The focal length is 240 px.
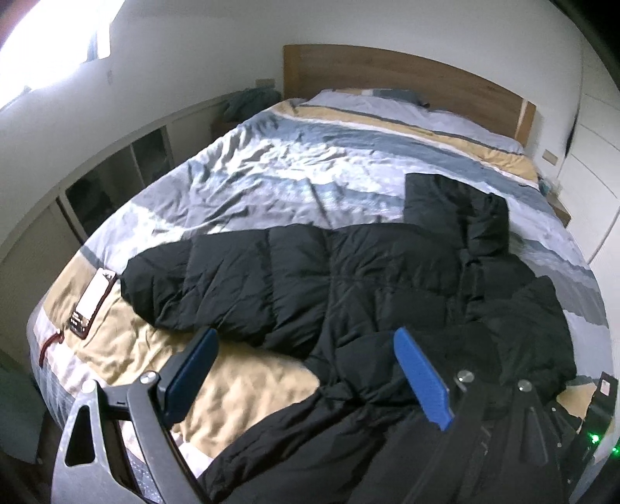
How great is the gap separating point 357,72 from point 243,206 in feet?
4.739

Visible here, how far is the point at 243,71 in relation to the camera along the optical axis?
4.600 ft

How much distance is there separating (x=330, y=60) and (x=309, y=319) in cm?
174.9

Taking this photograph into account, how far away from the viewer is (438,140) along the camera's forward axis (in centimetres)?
101.5

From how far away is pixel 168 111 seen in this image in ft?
3.607

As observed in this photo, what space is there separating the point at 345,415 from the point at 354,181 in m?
0.587

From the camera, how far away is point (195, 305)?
0.300 metres

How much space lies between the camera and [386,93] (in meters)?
1.209

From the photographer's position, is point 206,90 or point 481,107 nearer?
point 481,107

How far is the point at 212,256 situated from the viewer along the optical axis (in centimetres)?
35.8

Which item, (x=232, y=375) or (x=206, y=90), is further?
(x=206, y=90)

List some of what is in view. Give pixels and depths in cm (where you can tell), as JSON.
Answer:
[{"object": "wooden headboard", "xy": [407, 74], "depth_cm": 111.4}, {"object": "bed", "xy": [310, 163], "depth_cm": 72.0}, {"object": "phone", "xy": [91, 299]}, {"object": "large black puffer jacket", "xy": [360, 283], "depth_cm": 34.2}]

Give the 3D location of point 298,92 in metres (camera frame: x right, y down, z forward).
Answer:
(-0.076, -1.275, 1.455)

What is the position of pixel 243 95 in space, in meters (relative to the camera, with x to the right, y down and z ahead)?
(-0.477, -1.234, 1.397)

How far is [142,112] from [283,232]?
1.348m

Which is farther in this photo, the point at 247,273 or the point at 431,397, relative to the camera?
the point at 247,273

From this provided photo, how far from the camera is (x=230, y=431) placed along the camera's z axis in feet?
0.757

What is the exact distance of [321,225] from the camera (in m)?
0.489
